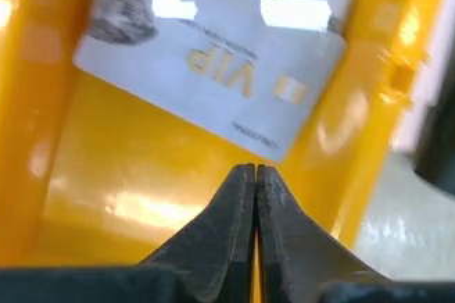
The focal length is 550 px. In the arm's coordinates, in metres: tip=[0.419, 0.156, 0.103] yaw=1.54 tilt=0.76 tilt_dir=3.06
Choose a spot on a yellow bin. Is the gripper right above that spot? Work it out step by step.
Yellow bin: pixel (72, 173)
Where the gripper would land: (250, 141)
Gap right in the picture ≈ -0.076 m
Gap up in the picture ≈ -0.017 m
Picture right, in the arm's axes = (cos(yaw), sin(yaw)) = (cos(1.54), sin(1.54)) = (0.031, 1.000)
Picture up, in the arm's axes = (-sin(yaw), cos(yaw)) = (-1.000, 0.031)
Move = gap right * picture right + gap up * picture up = -0.076 * (0.031, 1.000) + (-0.017) * (-1.000, 0.031) = (0.015, -0.077) m
New position = tip + move = (0.419, 0.156) + (0.015, -0.077) = (0.434, 0.079) m
Length of the move = sqrt(0.015^2 + (-0.077)^2) = 0.078 m
Lined up (within 0.02 m)? 0.078 >= 0.02, so no
